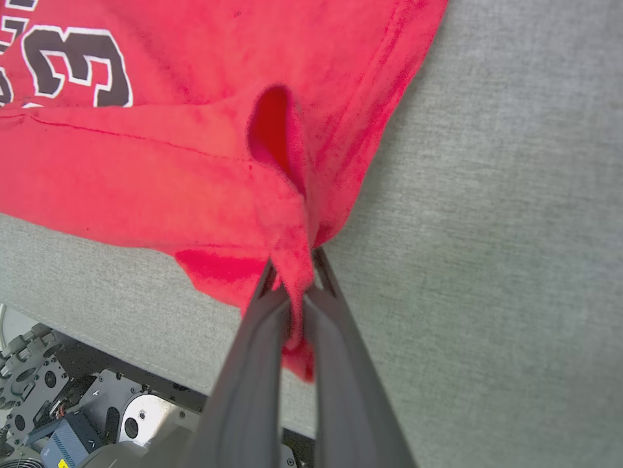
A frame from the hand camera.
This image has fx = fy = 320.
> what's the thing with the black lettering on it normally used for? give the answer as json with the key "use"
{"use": "wearing as clothing"}
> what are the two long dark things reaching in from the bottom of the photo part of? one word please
gripper
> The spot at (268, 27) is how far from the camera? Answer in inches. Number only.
5.3
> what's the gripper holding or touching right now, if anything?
a fold of red fabric
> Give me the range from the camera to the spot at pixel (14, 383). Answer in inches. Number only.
18.0
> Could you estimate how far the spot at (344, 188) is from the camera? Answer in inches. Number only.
5.1
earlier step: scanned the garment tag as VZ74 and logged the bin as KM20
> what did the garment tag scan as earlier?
the garment tag scanned as VZ74.
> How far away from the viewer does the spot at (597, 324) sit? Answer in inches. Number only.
4.6
